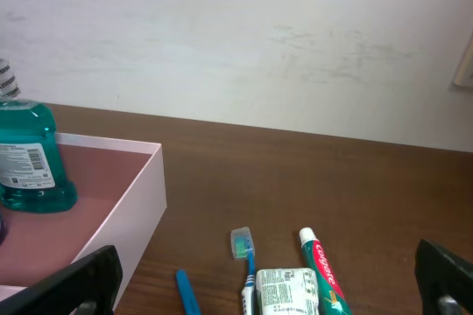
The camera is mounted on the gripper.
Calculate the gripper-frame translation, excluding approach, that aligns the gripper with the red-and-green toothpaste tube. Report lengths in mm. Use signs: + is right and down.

(+68, +152)

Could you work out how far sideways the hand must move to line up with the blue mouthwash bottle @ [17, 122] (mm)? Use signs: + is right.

-236

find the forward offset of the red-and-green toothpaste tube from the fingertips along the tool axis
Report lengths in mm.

107

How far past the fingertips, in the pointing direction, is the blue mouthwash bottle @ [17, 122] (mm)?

191

